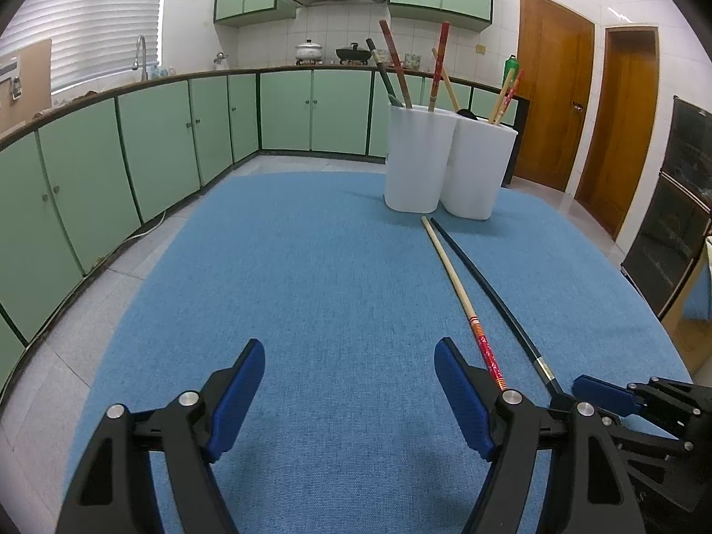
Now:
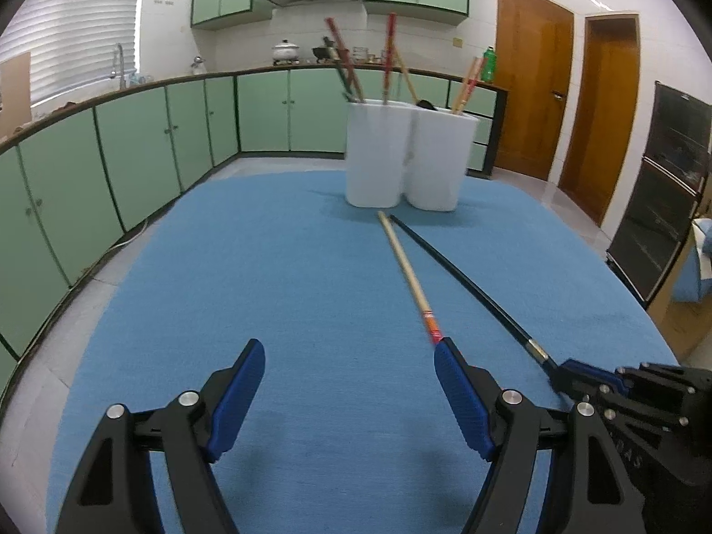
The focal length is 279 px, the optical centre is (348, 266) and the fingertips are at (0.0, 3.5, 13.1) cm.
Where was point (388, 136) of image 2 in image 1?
[431, 143]
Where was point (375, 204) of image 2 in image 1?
[413, 209]
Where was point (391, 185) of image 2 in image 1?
[431, 191]
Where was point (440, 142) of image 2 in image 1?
[480, 152]
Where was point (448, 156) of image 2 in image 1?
[487, 165]
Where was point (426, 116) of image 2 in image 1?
[468, 125]
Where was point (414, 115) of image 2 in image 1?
[457, 123]
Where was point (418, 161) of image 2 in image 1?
[458, 168]
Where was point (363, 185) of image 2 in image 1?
[403, 189]
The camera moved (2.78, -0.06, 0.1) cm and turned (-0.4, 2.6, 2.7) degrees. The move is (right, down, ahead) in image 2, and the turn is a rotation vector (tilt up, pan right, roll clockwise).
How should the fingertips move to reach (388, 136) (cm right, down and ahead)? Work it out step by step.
Same point in image 1: (431, 143)
Lens distortion: too large to triangulate
Depth ≈ 26.4 cm
Right of the camera ≈ 4.1 cm
Down from the camera ≈ -13.4 cm
Offset = (right, down, depth) - fingertips = (4.1, -13.4, 26.4) - (0.0, 3.5, 13.1) = (4.1, -16.9, 13.3) cm
Between the fingers? no
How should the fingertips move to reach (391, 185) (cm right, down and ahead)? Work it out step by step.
Same point in image 1: (431, 191)
Lens distortion: too large to triangulate
Depth ≈ 30.7 cm
Right of the camera ≈ 4.9 cm
Down from the camera ≈ -9.2 cm
Offset = (right, down, depth) - fingertips = (4.9, -9.2, 30.7) - (0.0, 3.5, 13.1) = (4.9, -12.7, 17.6) cm
Between the fingers? no
